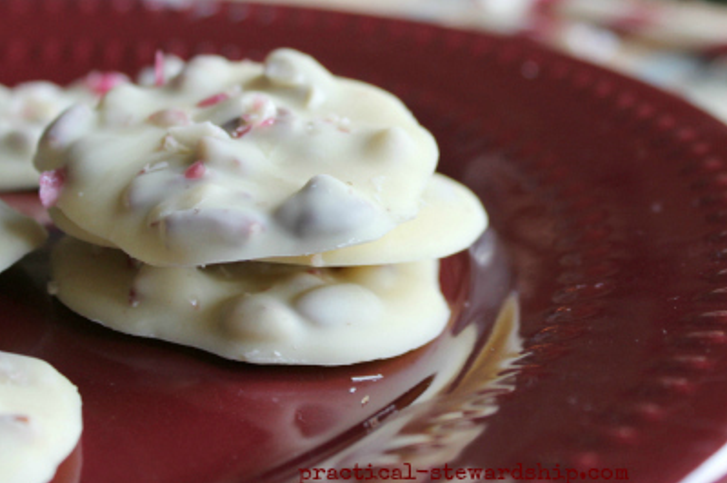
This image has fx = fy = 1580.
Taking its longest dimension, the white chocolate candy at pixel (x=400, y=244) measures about 2.5 inches.
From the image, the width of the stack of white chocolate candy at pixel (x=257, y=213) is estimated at 2.5 inches.
